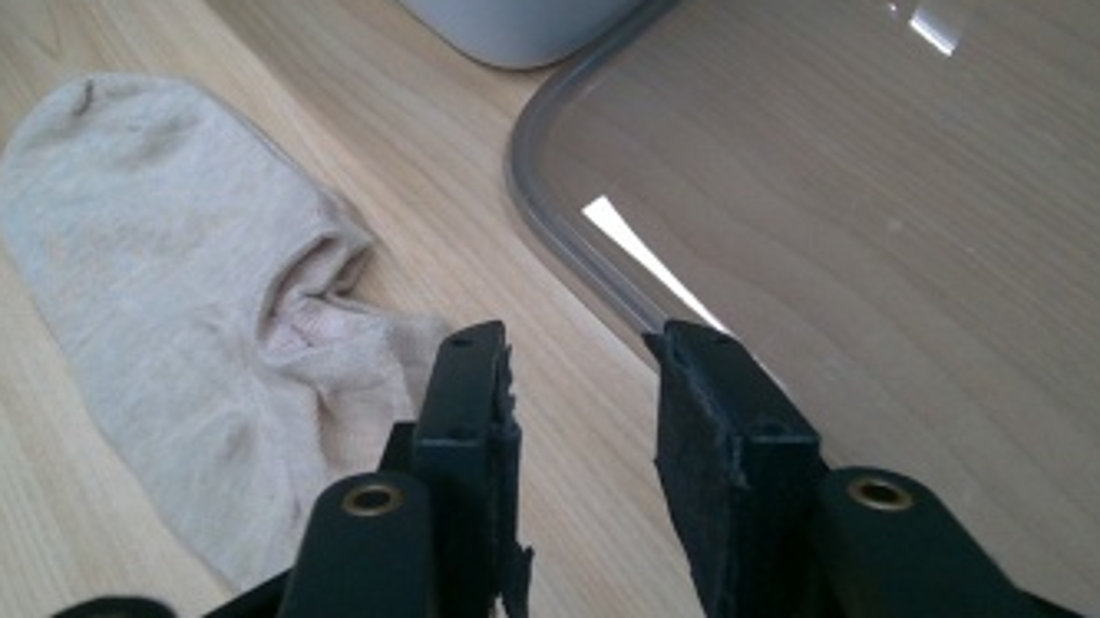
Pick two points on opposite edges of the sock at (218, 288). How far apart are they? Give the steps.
Real size ≈ 9.0 cm
Endpoints: (84, 398), (335, 194)
Size in pixels = √((335 - 84)² + (398 - 194)²) = 323 px
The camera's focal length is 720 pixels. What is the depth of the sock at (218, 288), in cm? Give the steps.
Depth = focal length × real size / size in pixels = 720 × 9.0 / 323 = 20.1 cm
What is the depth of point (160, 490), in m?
0.19
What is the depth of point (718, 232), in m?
0.19
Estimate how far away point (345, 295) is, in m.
0.20
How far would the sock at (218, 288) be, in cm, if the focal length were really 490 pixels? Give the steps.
Depth = focal length × real size / size in pixels = 490 × 9.0 / 323 = 13.7 cm
